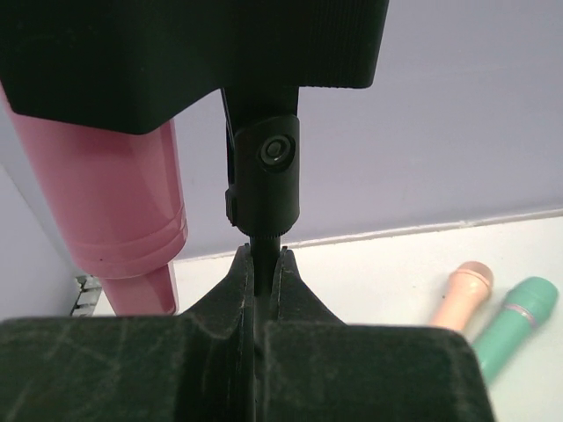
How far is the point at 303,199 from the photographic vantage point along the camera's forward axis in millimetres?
499

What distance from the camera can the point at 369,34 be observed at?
0.257ft

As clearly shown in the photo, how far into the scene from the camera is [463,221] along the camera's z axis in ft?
1.84

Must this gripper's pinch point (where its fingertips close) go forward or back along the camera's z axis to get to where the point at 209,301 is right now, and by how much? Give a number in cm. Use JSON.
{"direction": "back", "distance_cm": 5.9}

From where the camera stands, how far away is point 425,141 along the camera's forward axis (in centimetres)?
46.7

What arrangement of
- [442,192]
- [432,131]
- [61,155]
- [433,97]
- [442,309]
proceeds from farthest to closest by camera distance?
[442,192]
[432,131]
[433,97]
[442,309]
[61,155]

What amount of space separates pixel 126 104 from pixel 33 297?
474 mm

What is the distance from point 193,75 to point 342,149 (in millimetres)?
399

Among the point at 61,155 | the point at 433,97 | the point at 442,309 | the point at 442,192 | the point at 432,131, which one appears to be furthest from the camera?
the point at 442,192

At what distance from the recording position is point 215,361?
0.05m

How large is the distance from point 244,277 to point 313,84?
60 mm

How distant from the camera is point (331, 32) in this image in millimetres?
77

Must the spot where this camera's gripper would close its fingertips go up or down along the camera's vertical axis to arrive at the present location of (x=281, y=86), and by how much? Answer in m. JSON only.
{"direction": "up", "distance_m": 0.052}

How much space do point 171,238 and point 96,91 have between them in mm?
50

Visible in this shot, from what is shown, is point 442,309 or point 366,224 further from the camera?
point 366,224

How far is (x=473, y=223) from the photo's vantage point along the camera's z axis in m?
0.55

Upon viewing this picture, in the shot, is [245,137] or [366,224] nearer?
[245,137]

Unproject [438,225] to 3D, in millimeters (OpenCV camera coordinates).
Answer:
(250, 17, 554)

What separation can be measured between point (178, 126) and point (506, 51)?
1.318 feet

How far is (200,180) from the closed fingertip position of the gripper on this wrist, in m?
0.33

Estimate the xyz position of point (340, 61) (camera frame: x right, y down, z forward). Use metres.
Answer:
(0.013, -0.036, 0.081)

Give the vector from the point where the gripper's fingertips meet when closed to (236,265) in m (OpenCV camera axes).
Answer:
(-0.010, -0.001, -0.028)

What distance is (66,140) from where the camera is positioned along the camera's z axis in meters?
0.08

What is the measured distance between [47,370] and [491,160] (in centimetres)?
58.0

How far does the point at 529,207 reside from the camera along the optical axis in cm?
56.6

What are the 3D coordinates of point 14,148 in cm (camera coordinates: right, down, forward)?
(-31.6, -7.9, 39.9)
